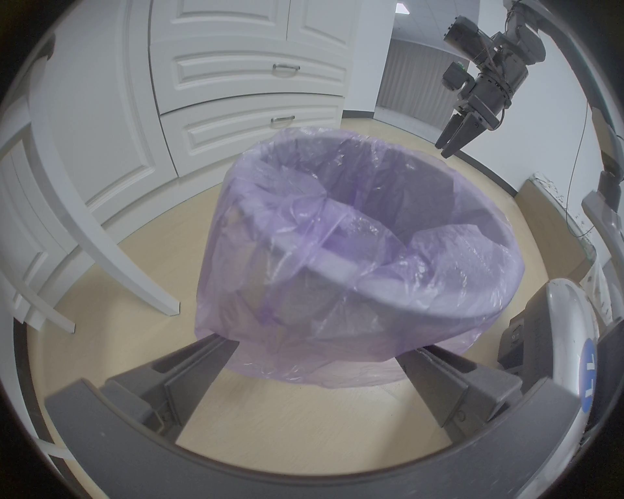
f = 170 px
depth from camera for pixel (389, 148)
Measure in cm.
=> about 16.8 centimetres
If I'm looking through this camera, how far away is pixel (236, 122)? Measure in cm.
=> about 40.7 centimetres
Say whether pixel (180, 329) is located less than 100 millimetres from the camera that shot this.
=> no
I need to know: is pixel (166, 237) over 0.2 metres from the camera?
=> yes
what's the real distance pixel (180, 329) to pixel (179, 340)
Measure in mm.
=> about 21 millimetres
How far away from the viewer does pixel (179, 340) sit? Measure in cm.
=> about 22.1 centimetres
